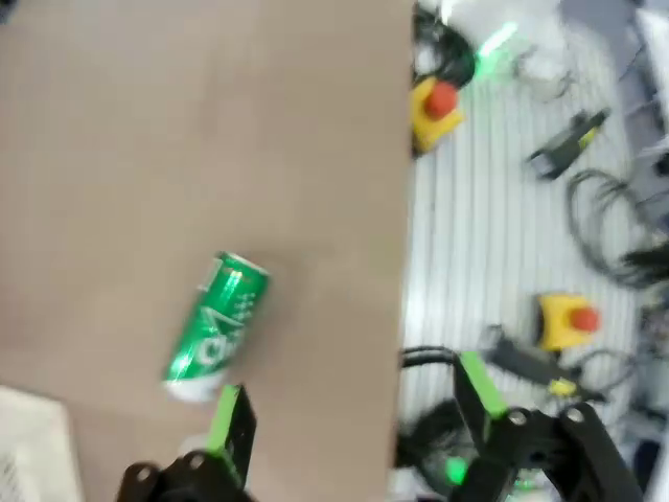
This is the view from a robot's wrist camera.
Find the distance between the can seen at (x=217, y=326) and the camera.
about 0.298 m

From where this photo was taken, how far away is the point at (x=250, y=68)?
about 0.372 m

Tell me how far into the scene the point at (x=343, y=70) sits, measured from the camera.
about 0.386 m

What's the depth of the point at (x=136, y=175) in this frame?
about 0.349 m

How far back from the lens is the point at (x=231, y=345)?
about 0.308 m

